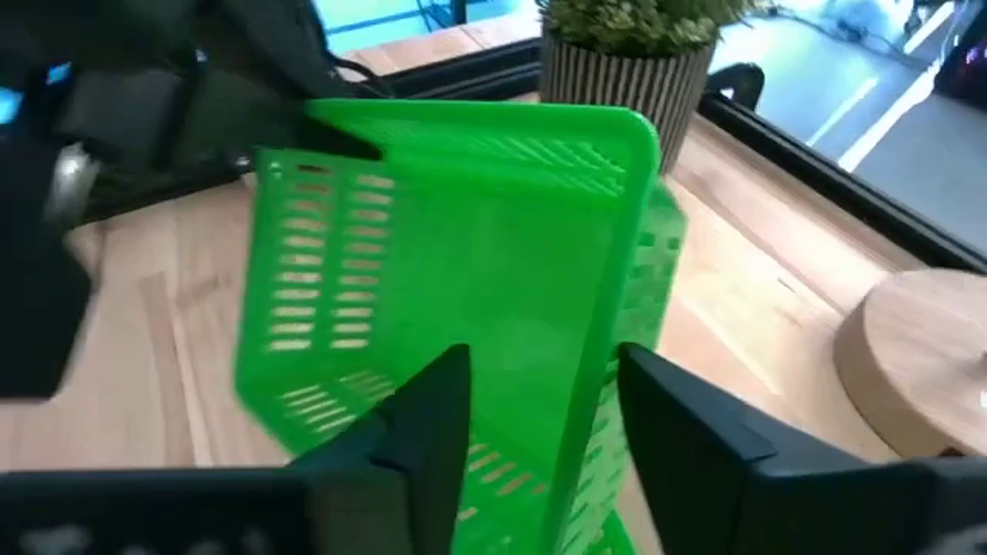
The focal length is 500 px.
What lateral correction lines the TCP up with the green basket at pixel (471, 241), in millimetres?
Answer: 22 mm to the left
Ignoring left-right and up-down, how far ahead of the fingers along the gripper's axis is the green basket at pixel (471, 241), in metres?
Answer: Around 0.089 m
